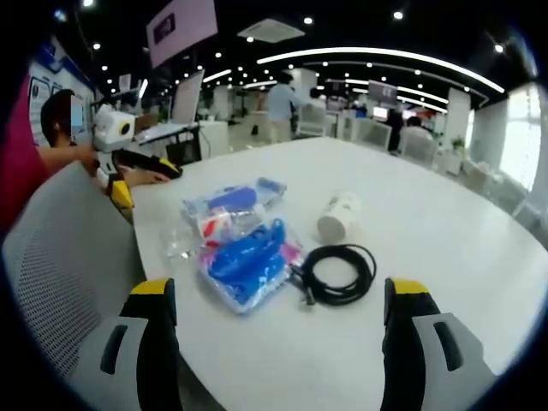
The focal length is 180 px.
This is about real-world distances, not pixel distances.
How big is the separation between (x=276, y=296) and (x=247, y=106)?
5422 millimetres

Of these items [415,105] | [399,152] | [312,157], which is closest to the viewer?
[312,157]

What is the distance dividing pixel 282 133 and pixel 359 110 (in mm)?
2799

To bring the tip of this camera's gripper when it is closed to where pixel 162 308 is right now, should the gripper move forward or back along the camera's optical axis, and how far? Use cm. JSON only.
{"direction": "back", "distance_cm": 6.4}

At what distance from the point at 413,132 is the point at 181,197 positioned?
2.293m

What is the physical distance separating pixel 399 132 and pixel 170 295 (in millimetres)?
2439

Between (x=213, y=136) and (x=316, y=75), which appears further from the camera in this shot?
(x=316, y=75)

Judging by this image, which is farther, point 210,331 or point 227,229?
point 227,229

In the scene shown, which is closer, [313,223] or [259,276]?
[259,276]

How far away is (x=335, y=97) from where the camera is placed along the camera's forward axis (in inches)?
117.89

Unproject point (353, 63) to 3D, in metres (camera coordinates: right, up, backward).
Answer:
(2.140, 3.937, -3.728)

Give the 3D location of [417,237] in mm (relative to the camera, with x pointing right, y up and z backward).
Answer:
(288, -74, -290)

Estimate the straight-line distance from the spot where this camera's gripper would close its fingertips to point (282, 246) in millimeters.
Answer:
121

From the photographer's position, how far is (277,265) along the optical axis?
0.745 feet

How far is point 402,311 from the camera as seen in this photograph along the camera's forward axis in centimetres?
6.1

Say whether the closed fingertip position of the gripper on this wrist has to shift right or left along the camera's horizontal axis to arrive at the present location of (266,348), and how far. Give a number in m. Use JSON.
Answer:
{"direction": "left", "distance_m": 0.023}

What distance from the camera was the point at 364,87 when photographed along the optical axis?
13.561 feet

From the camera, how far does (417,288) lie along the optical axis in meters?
0.073

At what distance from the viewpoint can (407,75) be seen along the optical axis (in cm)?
321.3

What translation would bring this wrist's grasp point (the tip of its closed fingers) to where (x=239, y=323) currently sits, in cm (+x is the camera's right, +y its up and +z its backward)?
(-5.4, -8.0, -3.9)

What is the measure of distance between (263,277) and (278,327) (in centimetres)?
6.5

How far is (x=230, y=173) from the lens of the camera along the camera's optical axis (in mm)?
544

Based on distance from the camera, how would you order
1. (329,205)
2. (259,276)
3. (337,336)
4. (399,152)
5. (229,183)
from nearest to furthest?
(337,336) → (259,276) → (329,205) → (229,183) → (399,152)

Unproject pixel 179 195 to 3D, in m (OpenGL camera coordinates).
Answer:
(-0.252, 0.016, -0.417)

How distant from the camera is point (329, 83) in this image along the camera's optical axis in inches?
114.50

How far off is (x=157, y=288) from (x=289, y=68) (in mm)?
5888

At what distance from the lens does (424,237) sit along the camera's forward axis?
287mm
